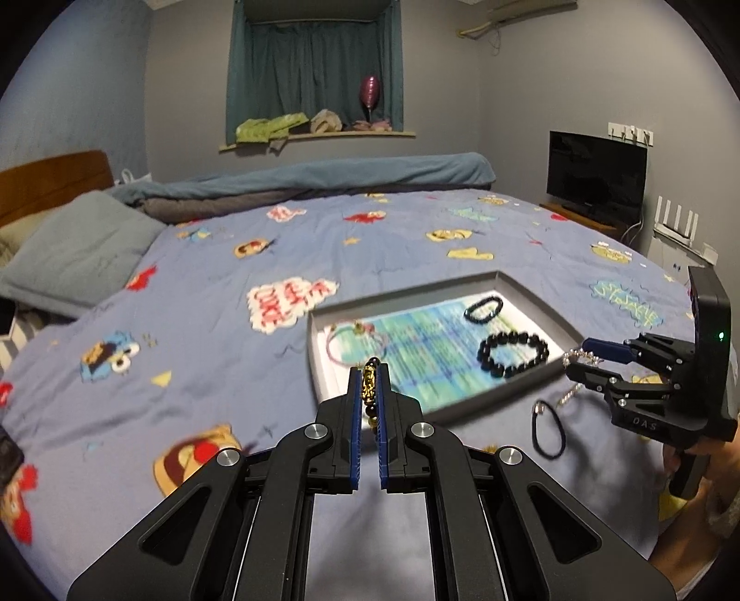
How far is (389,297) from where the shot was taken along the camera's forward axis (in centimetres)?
38.2

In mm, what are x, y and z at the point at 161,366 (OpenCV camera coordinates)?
(-276, 80, 297)

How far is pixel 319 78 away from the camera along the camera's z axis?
2.114 m

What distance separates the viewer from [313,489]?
0.203ft

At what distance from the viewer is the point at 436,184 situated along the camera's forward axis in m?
1.205

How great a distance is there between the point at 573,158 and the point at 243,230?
1780 mm

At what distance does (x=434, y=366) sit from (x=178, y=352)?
334 millimetres

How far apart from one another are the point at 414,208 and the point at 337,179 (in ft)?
1.359

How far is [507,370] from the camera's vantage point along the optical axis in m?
0.272

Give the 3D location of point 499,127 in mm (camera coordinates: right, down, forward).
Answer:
(1103, -1528, 1918)

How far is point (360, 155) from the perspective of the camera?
2132mm

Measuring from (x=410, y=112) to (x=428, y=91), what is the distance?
278 millimetres

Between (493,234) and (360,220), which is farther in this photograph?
(360,220)

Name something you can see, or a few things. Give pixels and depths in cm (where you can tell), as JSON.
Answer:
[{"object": "bead bracelet", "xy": [369, 387]}, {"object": "blue bedsheet", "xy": [194, 324], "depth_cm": 37.9}, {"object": "pink bracelet", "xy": [354, 342]}, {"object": "grey tray", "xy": [319, 365]}, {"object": "black hair tie", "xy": [548, 430]}]

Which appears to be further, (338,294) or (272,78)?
(272,78)

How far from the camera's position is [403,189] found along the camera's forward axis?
119.1cm

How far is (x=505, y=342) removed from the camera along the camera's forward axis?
32.4cm

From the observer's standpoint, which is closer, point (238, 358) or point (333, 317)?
point (238, 358)
